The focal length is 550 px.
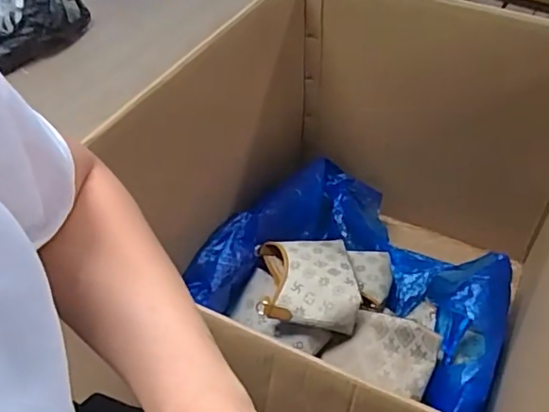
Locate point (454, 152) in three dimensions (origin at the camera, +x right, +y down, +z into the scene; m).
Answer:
(0.394, -0.117, 1.185)

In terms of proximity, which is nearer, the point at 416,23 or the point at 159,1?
the point at 416,23

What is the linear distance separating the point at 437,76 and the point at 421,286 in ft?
1.379

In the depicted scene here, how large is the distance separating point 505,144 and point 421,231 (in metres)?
0.292

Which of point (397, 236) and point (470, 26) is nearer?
point (470, 26)

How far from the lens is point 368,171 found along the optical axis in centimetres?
132.7

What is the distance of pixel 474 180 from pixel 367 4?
0.459 metres

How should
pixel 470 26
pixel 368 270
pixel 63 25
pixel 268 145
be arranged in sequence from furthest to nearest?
pixel 63 25, pixel 268 145, pixel 368 270, pixel 470 26

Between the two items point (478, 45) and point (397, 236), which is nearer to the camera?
point (478, 45)

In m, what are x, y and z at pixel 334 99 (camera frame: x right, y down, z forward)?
(0.138, -0.242, 1.243)

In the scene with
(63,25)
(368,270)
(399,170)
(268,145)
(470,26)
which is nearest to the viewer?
(470,26)

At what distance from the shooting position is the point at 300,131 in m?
1.358

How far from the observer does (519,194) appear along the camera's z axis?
1.150 metres

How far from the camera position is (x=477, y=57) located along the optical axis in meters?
0.992

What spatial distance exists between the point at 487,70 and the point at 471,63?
0.032 meters

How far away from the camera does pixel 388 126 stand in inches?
48.12

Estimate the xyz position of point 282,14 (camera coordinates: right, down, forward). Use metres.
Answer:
(0.016, -0.396, 1.139)

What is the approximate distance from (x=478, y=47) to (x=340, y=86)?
32.4cm

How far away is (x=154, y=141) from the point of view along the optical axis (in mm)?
1549

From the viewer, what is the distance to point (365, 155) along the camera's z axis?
1304 mm

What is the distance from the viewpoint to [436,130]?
117.4 cm

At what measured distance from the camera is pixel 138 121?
151.9 centimetres

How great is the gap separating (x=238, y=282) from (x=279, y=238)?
118 mm
